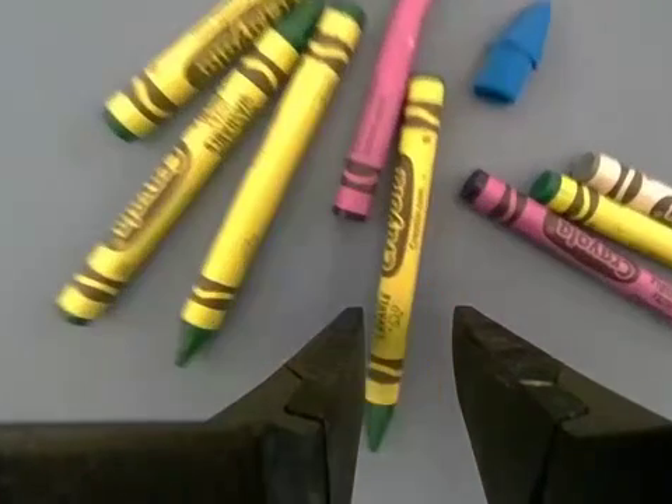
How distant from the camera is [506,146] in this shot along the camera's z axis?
109mm

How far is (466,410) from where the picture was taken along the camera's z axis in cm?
9.2

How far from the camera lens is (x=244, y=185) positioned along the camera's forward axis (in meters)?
0.105

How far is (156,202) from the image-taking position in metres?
0.104

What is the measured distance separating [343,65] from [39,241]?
0.082m

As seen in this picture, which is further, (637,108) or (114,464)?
(637,108)

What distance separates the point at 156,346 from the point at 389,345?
58 millimetres

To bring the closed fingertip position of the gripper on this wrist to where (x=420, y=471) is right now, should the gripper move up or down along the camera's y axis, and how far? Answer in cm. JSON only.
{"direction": "down", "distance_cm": 4.1}

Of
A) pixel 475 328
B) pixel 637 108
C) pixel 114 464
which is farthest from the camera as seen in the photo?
pixel 637 108

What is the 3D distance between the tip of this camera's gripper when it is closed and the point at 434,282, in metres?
0.014

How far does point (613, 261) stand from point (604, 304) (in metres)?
0.014

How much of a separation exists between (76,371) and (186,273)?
0.122ft

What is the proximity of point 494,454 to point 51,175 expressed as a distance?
0.370ft

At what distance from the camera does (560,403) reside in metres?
0.060

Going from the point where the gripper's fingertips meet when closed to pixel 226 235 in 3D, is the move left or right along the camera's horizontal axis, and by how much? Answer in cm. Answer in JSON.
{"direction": "left", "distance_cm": 4.3}

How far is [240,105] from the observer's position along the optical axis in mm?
101

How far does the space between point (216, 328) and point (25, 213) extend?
0.052m

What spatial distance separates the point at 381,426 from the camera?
0.113 metres

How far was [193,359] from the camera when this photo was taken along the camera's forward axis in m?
0.117

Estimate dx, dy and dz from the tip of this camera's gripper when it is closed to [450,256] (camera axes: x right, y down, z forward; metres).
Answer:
(0.010, -0.017, 0.005)

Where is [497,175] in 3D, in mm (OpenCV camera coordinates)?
(40, -19, 110)

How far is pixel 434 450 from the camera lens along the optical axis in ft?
0.396

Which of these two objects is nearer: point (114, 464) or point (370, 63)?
point (114, 464)

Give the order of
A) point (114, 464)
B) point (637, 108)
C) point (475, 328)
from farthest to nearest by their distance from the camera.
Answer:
1. point (637, 108)
2. point (475, 328)
3. point (114, 464)

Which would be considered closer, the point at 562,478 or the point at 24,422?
the point at 562,478

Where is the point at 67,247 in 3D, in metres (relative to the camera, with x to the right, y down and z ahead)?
(-0.063, -0.001, 0.113)

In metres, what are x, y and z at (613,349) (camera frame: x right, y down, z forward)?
(0.074, 0.026, 0.116)
